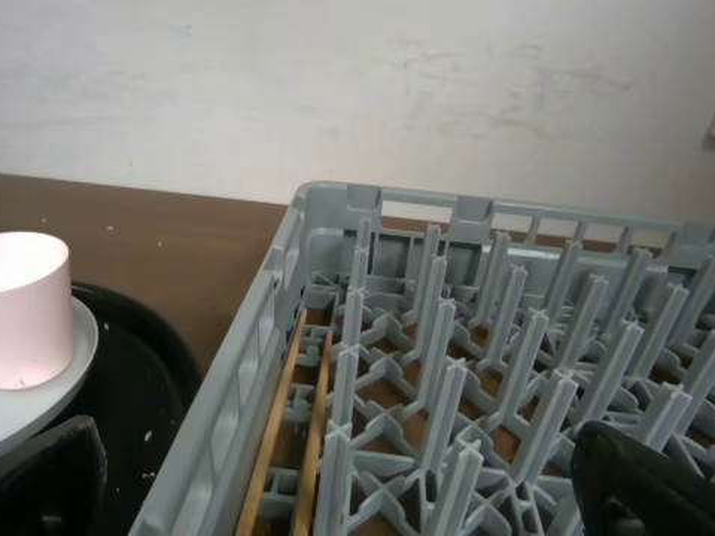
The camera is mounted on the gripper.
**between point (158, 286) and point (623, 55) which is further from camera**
Point (623, 55) lies farther out.

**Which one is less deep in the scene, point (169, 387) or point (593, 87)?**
It looks like point (169, 387) is nearer.

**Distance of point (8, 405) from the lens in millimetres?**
Its depth is about 294 mm.

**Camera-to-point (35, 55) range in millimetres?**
It's 560 mm away.

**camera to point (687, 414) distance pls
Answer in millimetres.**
Looks like 317 mm.

